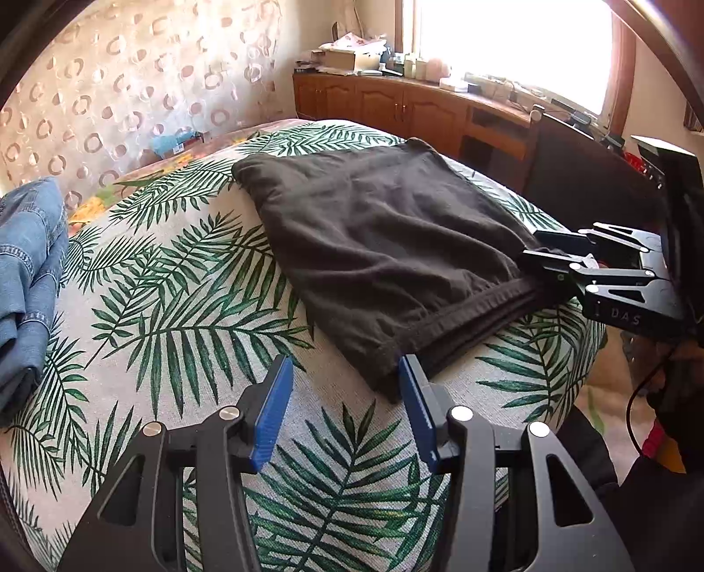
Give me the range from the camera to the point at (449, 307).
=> 13.6 cm
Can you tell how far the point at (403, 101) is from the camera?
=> 111.8 cm
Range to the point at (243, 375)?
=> 12.7 cm
